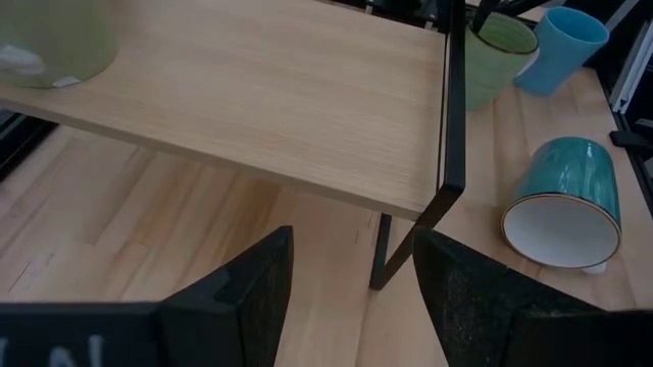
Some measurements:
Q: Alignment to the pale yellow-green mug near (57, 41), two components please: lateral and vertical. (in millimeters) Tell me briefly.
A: About 167 mm to the left and 70 mm up.
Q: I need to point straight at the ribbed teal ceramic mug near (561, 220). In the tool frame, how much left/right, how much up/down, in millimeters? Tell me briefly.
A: It's 212 mm to the right and 82 mm down.
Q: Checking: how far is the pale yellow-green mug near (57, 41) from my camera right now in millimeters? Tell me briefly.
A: About 188 mm from the camera.
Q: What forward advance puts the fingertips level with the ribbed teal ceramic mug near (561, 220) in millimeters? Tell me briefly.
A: Around 188 mm to go.
